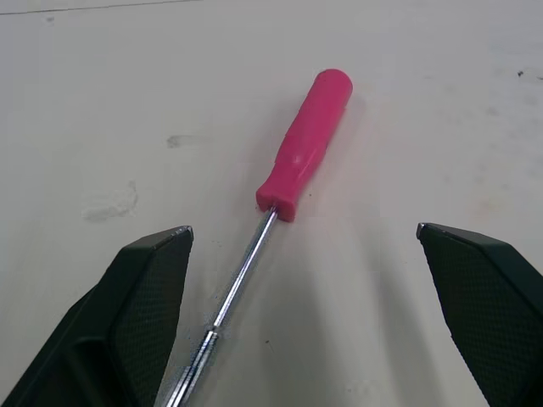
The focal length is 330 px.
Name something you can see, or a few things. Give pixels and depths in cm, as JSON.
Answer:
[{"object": "pink screwdriver", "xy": [305, 141], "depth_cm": 15.1}]

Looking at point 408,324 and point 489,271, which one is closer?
point 489,271

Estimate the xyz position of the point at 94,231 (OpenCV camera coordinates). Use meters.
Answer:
(-0.081, 0.013, 0.151)

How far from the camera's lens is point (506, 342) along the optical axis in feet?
0.209

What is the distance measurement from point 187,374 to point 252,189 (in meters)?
0.084

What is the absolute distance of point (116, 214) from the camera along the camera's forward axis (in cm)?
15.6

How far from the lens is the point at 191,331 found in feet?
0.403

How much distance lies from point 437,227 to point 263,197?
71 mm

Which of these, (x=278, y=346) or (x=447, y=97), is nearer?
(x=278, y=346)

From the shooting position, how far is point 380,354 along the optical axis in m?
0.120

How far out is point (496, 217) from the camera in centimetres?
14.9

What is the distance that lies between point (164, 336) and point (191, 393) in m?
0.049

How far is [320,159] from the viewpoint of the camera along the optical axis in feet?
0.505

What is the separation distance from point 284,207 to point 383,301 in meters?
0.055

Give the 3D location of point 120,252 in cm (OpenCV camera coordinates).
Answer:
(-3.4, 1.1, 7.4)

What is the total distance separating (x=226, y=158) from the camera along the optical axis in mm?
173

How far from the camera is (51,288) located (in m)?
0.135

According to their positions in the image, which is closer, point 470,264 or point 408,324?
point 470,264
